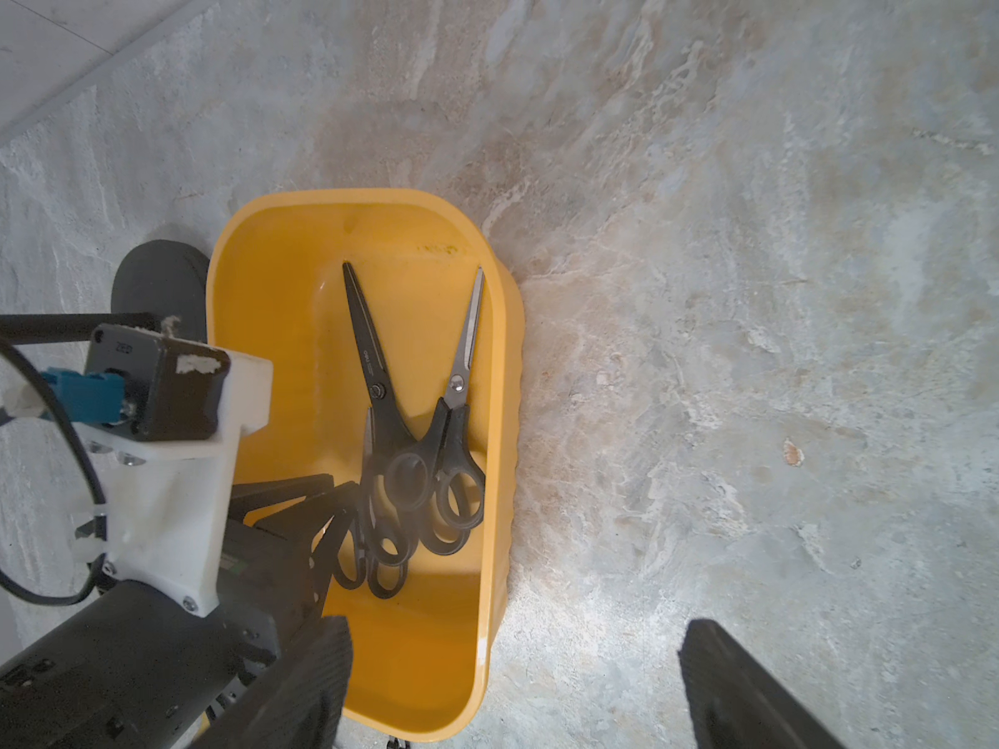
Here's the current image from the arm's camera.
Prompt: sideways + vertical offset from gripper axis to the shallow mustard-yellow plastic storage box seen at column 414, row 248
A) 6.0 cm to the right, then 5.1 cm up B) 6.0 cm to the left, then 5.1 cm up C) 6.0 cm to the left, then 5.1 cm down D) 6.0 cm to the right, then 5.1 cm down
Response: B

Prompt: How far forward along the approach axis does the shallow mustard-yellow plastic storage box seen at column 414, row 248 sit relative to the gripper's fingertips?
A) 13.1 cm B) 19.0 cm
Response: B

